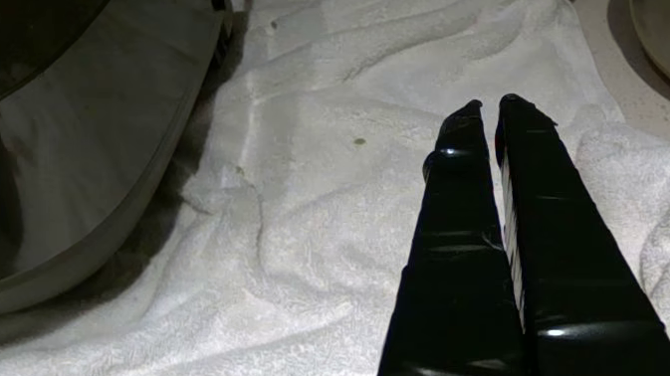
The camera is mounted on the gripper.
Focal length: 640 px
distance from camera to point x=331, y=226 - 38 centimetres
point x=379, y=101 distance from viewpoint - 46 centimetres
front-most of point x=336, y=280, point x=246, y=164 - Point x=336, y=280
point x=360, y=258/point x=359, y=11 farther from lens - Point x=359, y=11
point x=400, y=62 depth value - 49 centimetres
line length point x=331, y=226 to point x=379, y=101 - 12 centimetres
